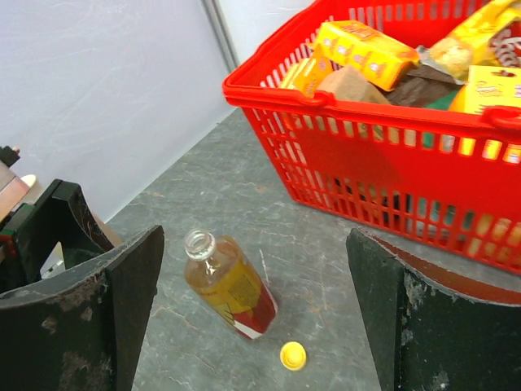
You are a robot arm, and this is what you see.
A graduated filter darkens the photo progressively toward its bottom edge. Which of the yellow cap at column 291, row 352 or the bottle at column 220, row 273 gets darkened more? The yellow cap.
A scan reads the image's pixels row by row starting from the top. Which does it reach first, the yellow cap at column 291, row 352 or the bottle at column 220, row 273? The bottle.
